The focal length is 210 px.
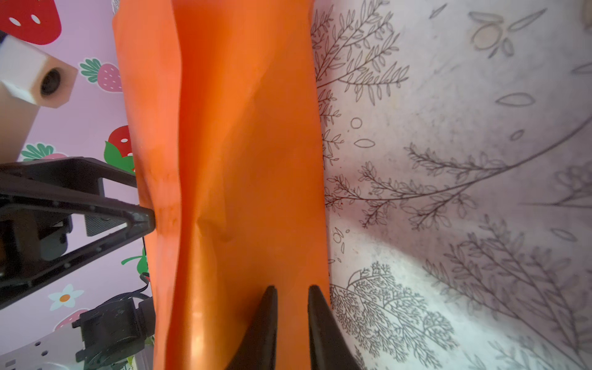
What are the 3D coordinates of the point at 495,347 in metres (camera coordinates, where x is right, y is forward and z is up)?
(0.085, 0.087, -0.065)

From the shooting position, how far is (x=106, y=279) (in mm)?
606

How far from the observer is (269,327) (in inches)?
2.78

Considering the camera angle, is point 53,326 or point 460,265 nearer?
point 460,265

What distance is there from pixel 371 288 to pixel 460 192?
0.229 feet

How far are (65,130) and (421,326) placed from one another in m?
0.753

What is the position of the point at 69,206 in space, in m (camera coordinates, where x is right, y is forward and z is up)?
(-0.115, 0.107, -0.012)

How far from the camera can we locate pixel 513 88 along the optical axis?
7.2 centimetres

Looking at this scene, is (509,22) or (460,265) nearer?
(509,22)

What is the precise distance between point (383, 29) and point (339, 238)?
0.353ft

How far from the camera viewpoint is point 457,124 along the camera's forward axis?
0.085m

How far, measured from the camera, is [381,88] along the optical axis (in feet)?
0.336

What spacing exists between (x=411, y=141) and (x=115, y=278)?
837 mm

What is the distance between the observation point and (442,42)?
8.4 cm

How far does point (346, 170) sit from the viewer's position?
12.2 centimetres

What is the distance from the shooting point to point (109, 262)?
60.5cm

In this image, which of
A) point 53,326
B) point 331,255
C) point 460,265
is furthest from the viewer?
point 53,326
